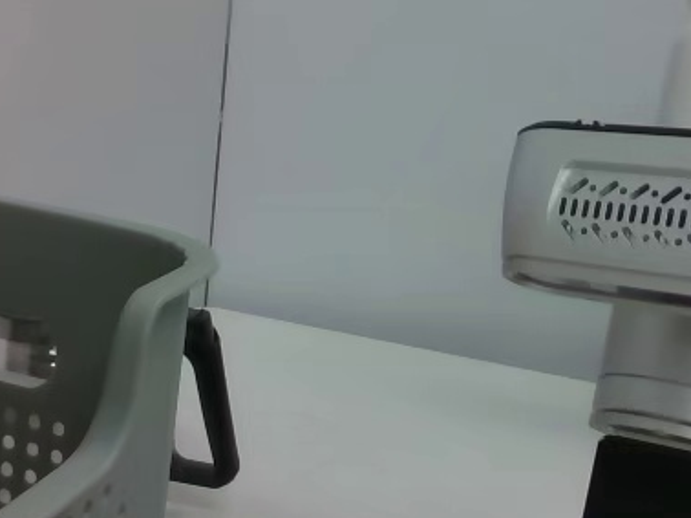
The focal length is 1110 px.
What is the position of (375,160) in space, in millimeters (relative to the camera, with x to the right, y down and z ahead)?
(25, -81, 913)

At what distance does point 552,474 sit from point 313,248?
0.33m

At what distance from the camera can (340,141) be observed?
916mm

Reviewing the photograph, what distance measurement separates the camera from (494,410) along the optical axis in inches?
30.77

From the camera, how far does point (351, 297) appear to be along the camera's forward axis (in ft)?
3.10

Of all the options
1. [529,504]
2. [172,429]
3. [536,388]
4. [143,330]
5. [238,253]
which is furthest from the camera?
[238,253]

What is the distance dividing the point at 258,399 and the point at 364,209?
9.10 inches

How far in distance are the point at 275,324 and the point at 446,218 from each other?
0.17 meters

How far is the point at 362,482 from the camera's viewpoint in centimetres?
64.5

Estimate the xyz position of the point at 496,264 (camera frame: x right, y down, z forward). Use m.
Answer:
(0.124, 0.005, 0.911)

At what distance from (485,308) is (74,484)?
26.81 inches

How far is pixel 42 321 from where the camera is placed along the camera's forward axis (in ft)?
1.26

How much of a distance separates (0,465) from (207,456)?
0.820ft

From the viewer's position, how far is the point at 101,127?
2.494 ft

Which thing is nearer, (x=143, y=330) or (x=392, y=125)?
(x=143, y=330)

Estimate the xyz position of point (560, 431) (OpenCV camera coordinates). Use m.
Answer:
(0.146, 0.117, 0.757)

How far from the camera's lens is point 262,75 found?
0.92 meters

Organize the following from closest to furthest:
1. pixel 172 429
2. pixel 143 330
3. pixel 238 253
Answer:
1. pixel 143 330
2. pixel 172 429
3. pixel 238 253

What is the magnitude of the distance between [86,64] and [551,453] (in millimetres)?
392

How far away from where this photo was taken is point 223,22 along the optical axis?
2.992ft

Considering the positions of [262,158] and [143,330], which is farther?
[262,158]

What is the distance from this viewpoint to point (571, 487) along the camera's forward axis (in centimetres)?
67.1

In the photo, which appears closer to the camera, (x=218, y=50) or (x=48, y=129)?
(x=48, y=129)
